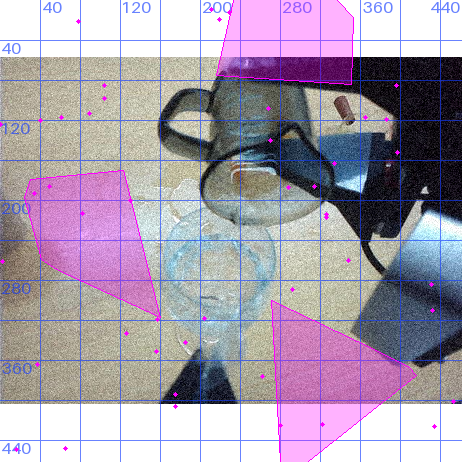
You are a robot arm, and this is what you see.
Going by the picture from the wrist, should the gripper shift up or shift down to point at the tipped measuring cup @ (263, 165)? up
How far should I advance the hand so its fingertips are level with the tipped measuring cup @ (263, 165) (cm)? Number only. 7.7
